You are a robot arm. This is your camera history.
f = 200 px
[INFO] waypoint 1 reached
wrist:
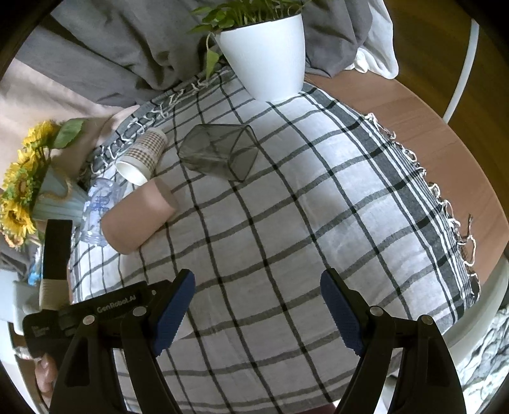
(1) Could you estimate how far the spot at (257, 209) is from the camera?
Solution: 238 millimetres
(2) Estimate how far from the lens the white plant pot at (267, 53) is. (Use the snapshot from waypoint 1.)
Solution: 204 millimetres
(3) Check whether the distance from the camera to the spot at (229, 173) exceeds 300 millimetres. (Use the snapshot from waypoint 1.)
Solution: no
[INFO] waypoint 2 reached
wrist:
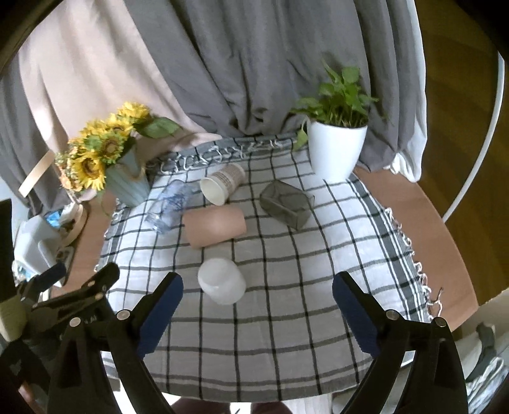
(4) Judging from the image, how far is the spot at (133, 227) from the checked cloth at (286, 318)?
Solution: 427 millimetres
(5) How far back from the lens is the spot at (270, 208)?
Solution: 387 millimetres
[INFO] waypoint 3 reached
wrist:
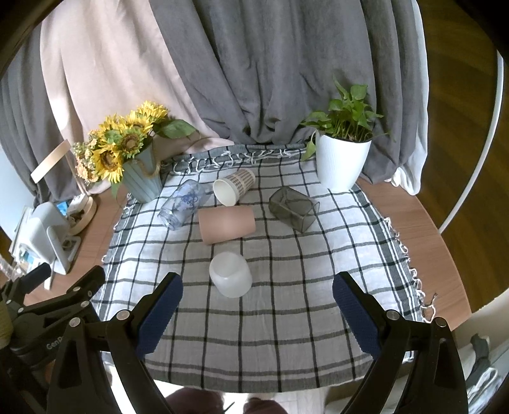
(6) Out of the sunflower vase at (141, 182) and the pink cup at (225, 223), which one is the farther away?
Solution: the sunflower vase
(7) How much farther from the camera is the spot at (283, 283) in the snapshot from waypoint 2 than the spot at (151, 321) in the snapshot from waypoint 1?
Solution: 251 millimetres
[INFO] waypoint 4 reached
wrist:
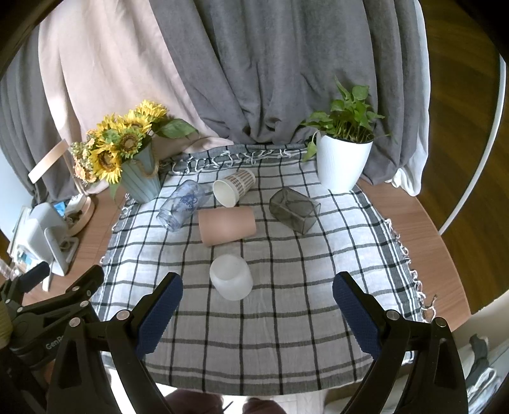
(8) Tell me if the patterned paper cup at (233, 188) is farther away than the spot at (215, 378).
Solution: yes
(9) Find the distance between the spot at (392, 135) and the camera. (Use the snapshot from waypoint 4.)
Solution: 374 millimetres
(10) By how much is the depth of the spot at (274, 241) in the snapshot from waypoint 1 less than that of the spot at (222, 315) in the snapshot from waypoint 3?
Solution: 85 millimetres
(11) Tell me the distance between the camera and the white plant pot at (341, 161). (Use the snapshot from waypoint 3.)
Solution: 409 millimetres
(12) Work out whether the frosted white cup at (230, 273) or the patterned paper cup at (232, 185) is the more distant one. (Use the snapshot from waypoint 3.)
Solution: the patterned paper cup
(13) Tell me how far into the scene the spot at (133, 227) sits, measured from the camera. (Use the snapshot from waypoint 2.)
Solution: 440 millimetres
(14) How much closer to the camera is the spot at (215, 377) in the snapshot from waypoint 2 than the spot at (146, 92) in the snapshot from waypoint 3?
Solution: 192 millimetres
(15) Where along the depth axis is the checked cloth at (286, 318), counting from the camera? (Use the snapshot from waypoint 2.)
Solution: 277 millimetres
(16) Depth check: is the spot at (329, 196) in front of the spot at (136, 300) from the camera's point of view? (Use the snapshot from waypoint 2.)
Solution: no
